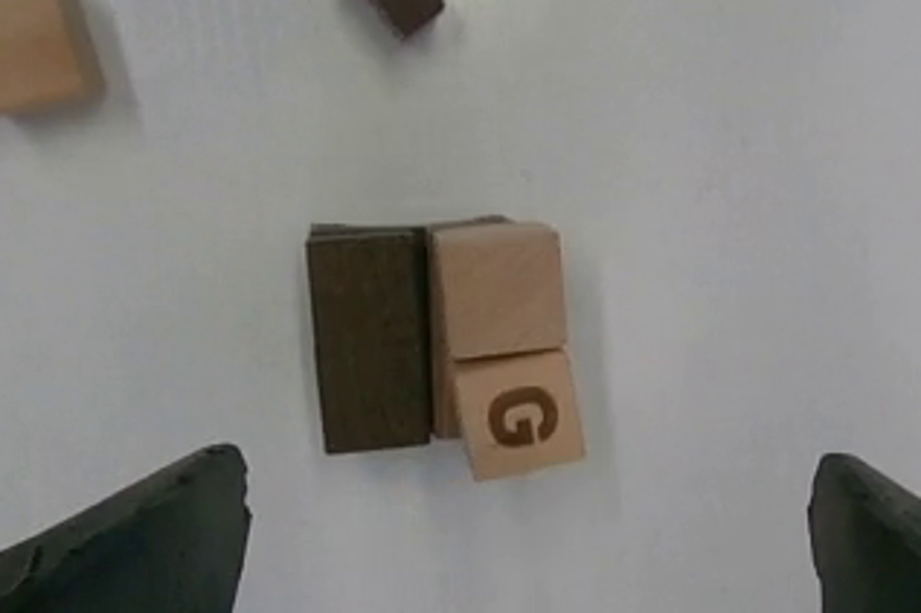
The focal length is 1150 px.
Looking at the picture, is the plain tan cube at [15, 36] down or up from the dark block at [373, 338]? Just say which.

up

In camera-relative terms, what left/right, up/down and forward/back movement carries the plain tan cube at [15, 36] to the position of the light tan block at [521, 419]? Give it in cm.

right by 13.1 cm, down by 9.9 cm, back by 0.1 cm

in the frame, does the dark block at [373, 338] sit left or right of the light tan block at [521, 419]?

left

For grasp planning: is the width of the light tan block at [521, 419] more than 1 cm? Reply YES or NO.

YES

